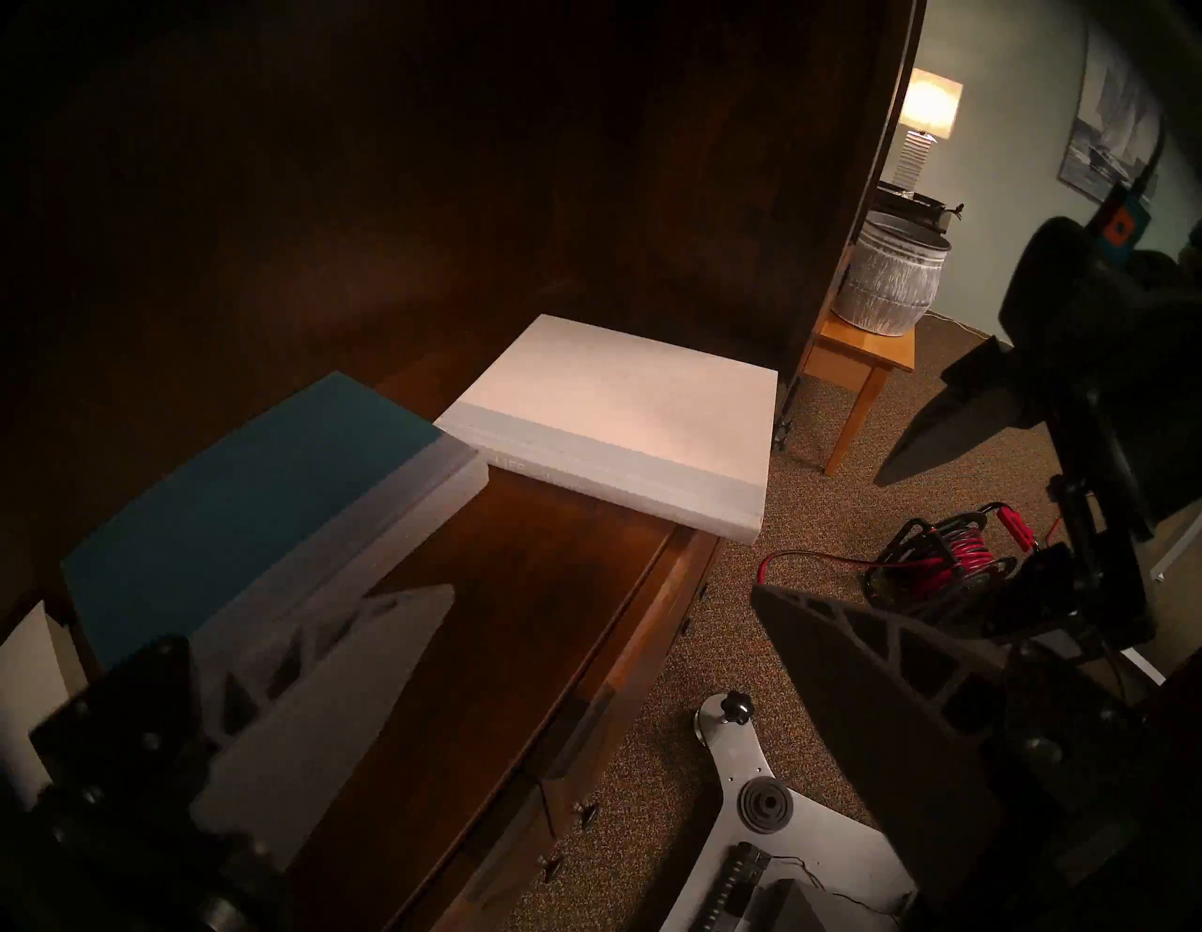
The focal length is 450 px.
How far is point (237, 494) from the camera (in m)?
0.25
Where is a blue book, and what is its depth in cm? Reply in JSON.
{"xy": [302, 506], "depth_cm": 25.3}
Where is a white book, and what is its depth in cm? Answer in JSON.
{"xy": [649, 425], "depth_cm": 34.6}
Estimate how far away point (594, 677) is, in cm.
24.1
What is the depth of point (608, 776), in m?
0.83
